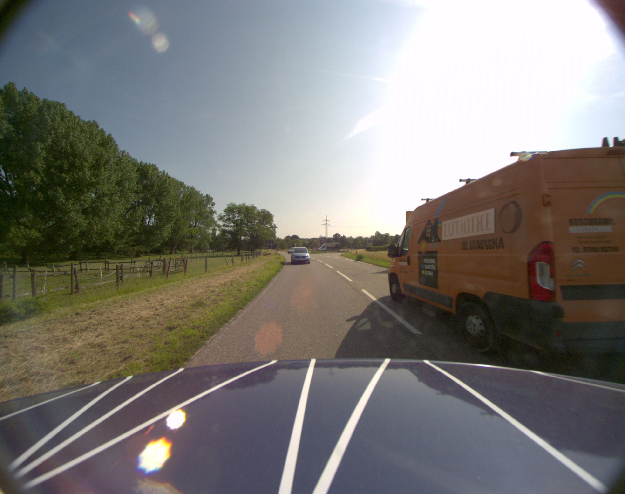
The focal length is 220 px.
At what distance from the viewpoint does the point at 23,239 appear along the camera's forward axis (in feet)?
117

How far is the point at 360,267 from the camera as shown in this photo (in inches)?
655

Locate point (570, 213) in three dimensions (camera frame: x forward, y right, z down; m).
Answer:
(1.92, 2.25, -0.32)

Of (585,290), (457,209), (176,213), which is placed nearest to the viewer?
(585,290)

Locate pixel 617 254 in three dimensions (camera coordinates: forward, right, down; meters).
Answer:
(1.61, 2.24, 0.04)

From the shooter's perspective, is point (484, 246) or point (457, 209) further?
point (457, 209)

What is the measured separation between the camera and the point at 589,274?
1764 mm

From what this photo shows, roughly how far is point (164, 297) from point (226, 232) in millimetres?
69384

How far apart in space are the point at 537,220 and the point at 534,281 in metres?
0.61

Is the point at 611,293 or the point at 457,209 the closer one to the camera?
the point at 611,293

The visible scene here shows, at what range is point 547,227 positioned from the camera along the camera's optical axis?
206 centimetres

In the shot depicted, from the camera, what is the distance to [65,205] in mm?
38286

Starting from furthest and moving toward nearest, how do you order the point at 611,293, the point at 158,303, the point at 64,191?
the point at 64,191, the point at 158,303, the point at 611,293

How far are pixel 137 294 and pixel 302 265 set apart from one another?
11376 millimetres

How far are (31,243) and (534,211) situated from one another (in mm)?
65022

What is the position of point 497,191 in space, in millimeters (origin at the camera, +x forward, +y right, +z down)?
(2752, 2307, -722)

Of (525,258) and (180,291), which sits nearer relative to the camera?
(525,258)

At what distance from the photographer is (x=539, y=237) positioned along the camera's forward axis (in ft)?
7.14

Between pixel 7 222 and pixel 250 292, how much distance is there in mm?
52434

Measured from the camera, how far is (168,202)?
76.1 meters

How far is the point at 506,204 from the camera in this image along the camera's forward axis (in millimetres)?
2564

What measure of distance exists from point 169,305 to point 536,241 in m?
8.22

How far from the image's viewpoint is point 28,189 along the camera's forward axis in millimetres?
36030
